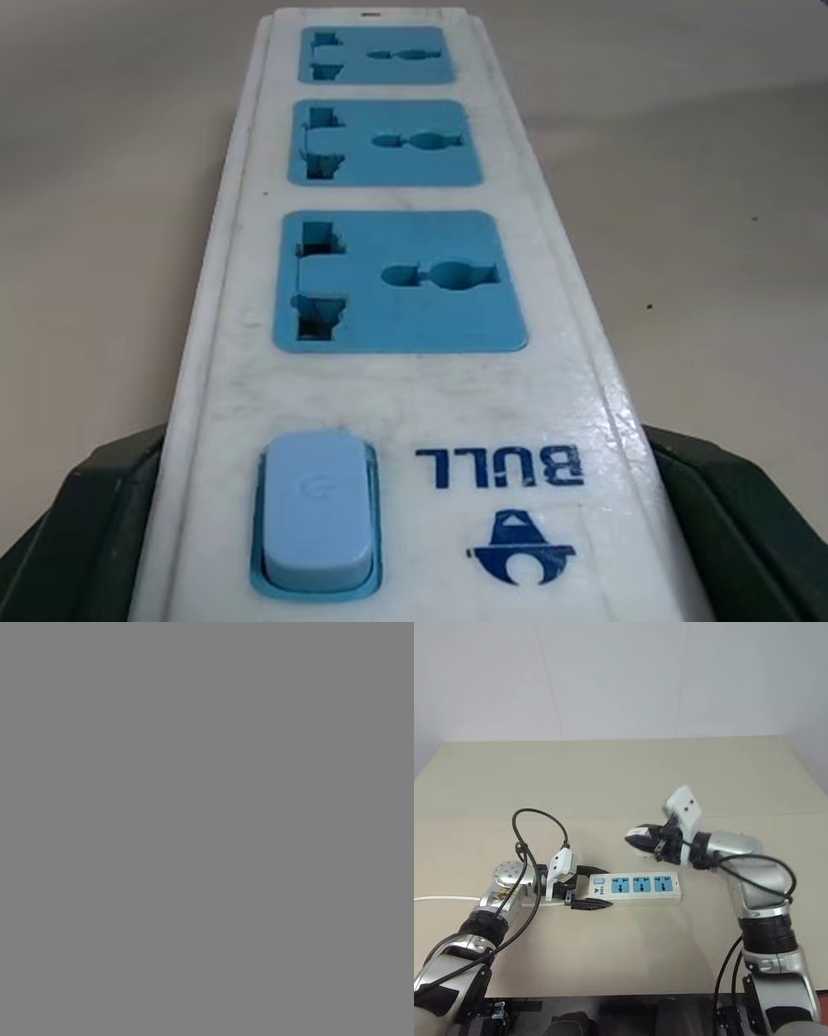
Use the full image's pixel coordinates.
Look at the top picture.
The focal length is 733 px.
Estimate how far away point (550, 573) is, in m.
0.069
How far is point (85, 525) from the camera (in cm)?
7.1
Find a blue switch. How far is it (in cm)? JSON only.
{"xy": [317, 513], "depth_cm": 7.0}
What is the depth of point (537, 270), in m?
0.104
